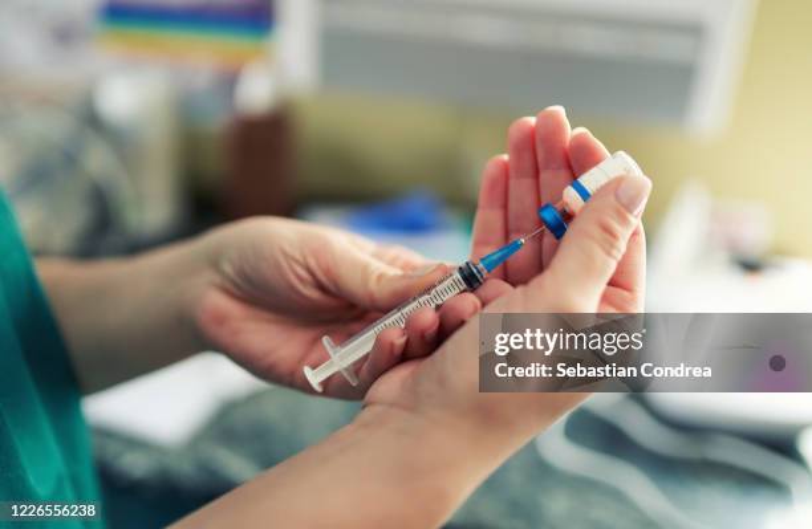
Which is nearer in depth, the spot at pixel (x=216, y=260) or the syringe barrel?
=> syringe barrel
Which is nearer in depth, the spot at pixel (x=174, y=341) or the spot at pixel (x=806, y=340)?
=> spot at pixel (x=806, y=340)
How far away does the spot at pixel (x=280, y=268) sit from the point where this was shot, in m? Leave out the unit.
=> 0.546
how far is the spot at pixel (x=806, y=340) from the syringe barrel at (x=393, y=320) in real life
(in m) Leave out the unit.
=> 0.181
